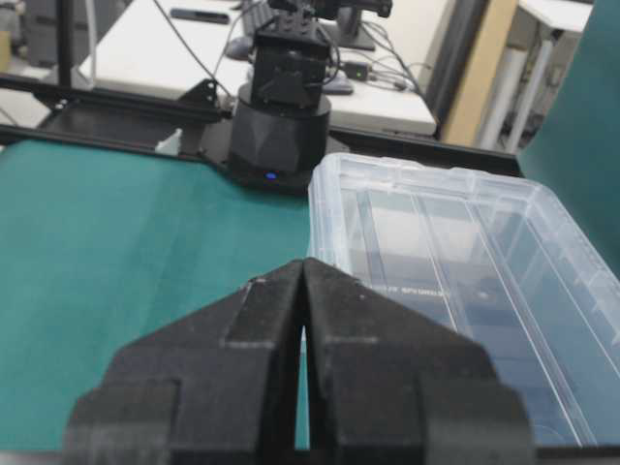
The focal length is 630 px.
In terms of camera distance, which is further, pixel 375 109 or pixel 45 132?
pixel 375 109

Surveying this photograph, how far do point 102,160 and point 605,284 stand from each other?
60.2cm

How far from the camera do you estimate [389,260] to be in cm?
47.0

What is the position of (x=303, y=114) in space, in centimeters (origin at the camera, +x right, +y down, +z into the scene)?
(-0.3, -14.6, 72.7)

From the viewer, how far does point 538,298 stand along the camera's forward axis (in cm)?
45.6

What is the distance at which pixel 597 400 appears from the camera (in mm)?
370

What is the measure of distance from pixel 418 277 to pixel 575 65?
513 mm

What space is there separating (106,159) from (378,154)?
0.408m

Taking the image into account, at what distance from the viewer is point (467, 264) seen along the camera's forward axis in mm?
486

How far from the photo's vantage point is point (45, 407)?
454mm

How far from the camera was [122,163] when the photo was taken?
30.89 inches

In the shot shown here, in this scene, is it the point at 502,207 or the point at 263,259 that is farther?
the point at 263,259

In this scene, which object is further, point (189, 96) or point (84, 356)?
point (189, 96)

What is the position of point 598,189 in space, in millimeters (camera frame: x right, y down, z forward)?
(339, -60, 730)

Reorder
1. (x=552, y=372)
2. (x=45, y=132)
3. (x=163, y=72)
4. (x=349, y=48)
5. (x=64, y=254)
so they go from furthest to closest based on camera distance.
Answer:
(x=349, y=48) > (x=163, y=72) > (x=45, y=132) > (x=64, y=254) > (x=552, y=372)

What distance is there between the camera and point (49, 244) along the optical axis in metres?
0.620

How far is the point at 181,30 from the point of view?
134.8 cm

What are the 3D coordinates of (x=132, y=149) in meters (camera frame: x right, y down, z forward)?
(-0.224, -0.118, 0.811)

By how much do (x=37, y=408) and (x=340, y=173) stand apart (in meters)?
0.277

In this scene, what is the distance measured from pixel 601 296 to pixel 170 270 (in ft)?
1.272

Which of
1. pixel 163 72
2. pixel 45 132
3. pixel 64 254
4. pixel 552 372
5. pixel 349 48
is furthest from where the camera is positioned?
pixel 349 48

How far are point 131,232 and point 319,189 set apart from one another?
0.945 feet

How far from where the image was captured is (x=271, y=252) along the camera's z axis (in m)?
0.672
